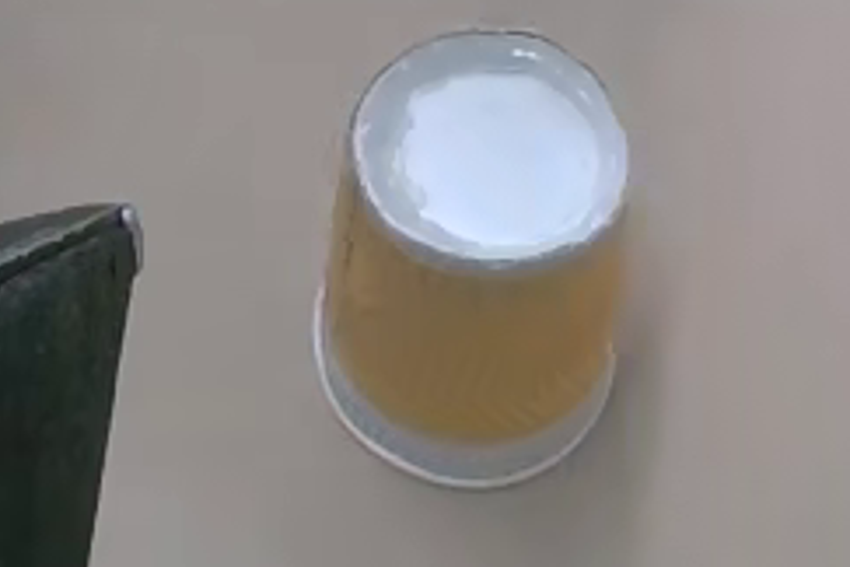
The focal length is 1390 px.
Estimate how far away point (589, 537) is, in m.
0.301
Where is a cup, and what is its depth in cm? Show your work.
Position in the image: (466, 309)
Edge pixels: (333, 244), (619, 271)
Size in pixels = √((619 - 333)² + (271 - 244)²) = 287 px
True size ≈ 5.5 cm
Depth = focal length · true size / size in pixels = 1390 · 5.5 / 287 = 26.6 cm
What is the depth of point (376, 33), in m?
0.369
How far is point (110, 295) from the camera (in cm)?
9.5
